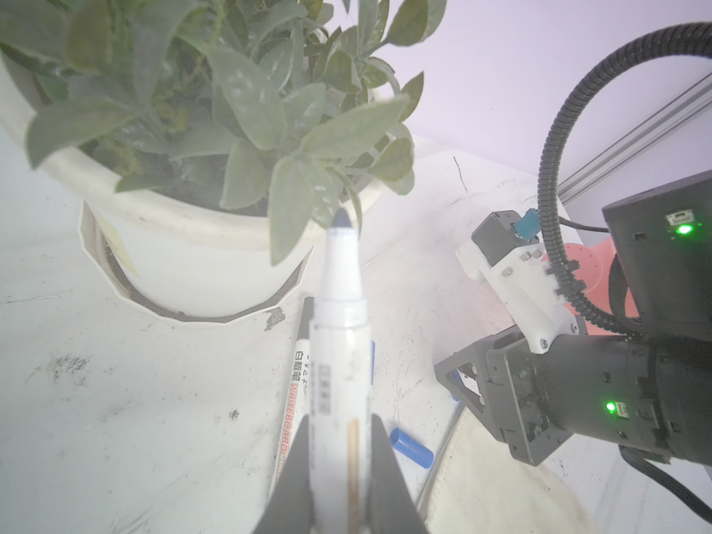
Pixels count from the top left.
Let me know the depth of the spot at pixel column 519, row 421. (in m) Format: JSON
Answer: {"value_m": 0.186}
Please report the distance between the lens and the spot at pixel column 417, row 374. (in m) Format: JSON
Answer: {"value_m": 0.279}
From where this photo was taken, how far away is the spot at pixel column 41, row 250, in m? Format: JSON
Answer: {"value_m": 0.187}
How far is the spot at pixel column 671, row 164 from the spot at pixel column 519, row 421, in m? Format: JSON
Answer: {"value_m": 0.594}
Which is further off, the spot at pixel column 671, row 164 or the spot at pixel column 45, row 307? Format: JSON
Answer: {"value": "spot at pixel column 671, row 164"}
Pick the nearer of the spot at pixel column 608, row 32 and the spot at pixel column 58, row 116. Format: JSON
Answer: {"value": "spot at pixel column 58, row 116"}
